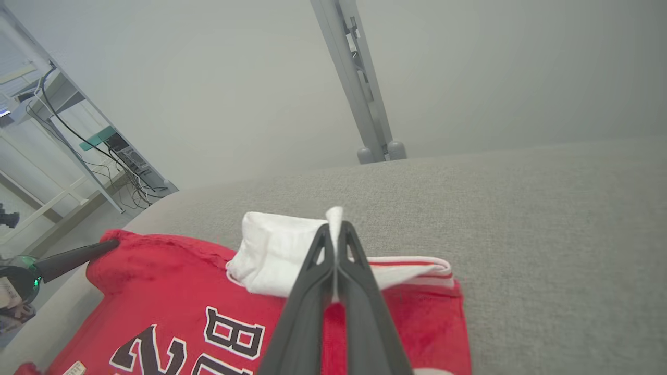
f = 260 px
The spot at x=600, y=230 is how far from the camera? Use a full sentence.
The distance from the camera to the spot at x=600, y=230 comes out to 6.3 in.
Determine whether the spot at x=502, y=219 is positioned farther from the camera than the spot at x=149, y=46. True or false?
False
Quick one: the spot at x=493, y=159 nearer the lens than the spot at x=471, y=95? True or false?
True
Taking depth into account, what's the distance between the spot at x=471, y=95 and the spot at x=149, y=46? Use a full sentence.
The spot at x=471, y=95 and the spot at x=149, y=46 sit about 31.4 in from each other.
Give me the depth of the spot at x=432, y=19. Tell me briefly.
The spot at x=432, y=19 is at a depth of 16.2 in.
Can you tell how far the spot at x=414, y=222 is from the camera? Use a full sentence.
Seen from the camera, the spot at x=414, y=222 lies at a depth of 8.6 in.
